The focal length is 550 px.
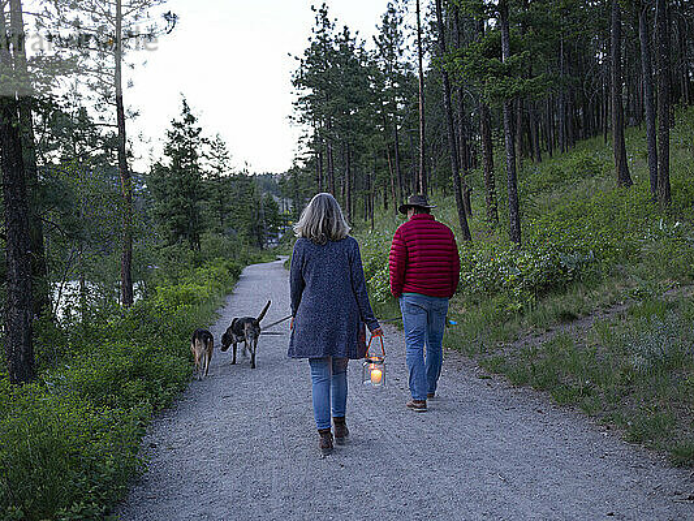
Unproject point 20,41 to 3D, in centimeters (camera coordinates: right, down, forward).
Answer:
(-495, -333, 840)

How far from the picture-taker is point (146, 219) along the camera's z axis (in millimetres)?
20819

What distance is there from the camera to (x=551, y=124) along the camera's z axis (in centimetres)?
4013

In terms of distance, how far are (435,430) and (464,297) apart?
7.49 meters

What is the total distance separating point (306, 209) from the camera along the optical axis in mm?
4998

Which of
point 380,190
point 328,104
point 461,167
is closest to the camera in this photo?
point 461,167

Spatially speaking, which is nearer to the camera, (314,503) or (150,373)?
(314,503)

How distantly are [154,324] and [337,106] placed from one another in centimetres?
2906

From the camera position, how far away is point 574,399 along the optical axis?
20.4 ft

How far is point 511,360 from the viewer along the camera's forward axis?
823 centimetres

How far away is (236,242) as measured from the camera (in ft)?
162

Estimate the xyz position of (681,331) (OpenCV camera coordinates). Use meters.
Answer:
(4.22, 0.89, 6.80)

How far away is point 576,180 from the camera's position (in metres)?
25.5

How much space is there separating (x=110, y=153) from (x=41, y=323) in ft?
25.0

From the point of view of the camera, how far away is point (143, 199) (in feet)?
66.7

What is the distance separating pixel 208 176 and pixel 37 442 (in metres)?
49.1

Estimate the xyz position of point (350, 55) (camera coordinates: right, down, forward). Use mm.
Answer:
(299, -15095, 40221)

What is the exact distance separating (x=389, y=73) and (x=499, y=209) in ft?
84.8

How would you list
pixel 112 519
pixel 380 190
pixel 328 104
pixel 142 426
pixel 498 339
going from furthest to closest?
pixel 380 190, pixel 328 104, pixel 498 339, pixel 142 426, pixel 112 519

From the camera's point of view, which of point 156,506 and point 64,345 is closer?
point 156,506

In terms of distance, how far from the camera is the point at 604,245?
1139 cm

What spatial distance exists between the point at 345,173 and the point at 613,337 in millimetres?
39088

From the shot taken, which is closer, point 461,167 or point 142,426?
point 142,426
